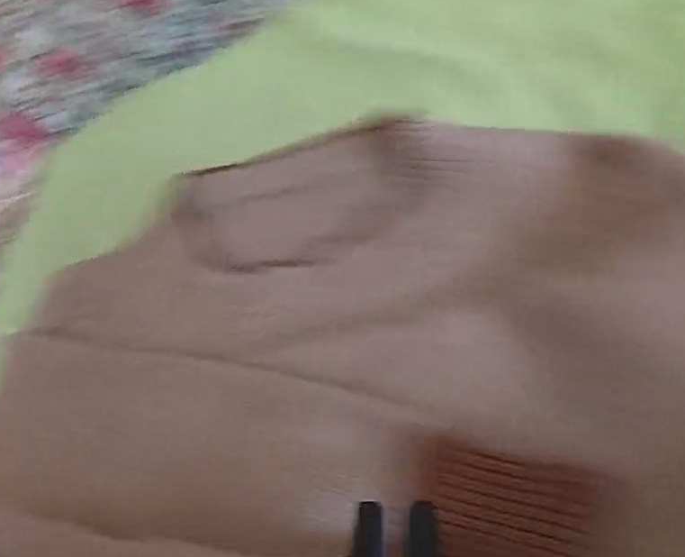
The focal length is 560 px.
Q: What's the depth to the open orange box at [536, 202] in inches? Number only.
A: can't see any open orange box
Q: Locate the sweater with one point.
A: [485, 340]
